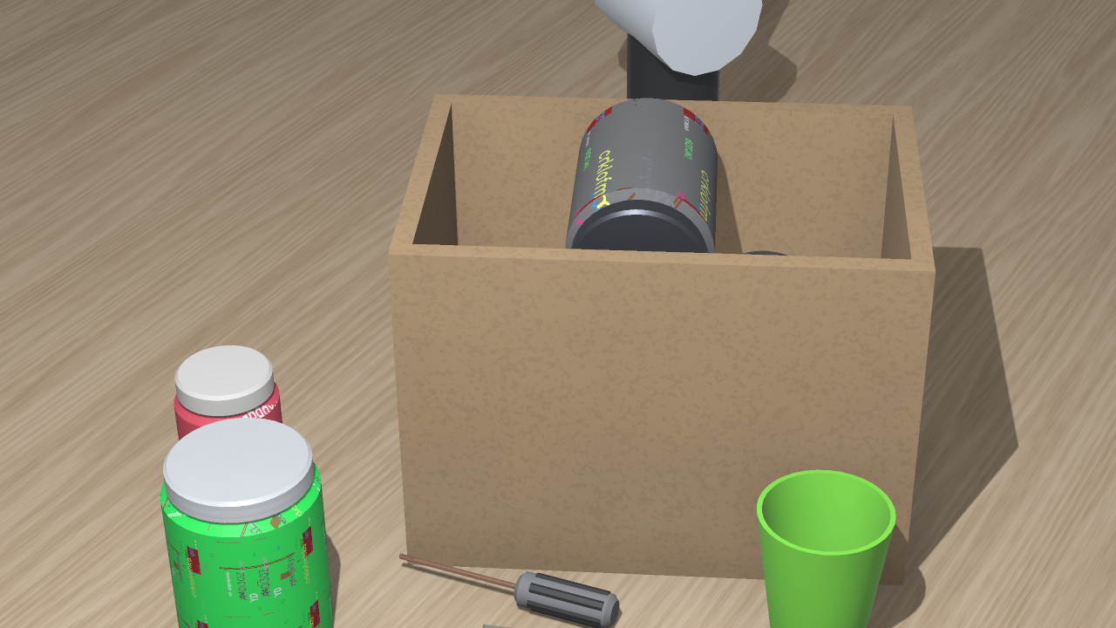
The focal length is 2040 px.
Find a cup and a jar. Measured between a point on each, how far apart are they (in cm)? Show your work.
Cup: at (823, 526), depth ≈ 118.9 cm
Jar: at (645, 181), depth ≈ 116.0 cm
Offset across the image ≈ 22.5 cm
Depth offset = 118.9 − 116.0 = 2.9 cm
Straight-line distance = √(offset across the image² + depth offset²) = √(22.5² + 2.9²) = 22.7 cm
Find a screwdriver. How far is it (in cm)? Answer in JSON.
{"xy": [550, 596], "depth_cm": 119.2}
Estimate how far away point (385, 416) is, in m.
1.380
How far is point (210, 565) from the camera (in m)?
1.119
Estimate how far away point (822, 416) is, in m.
1.164
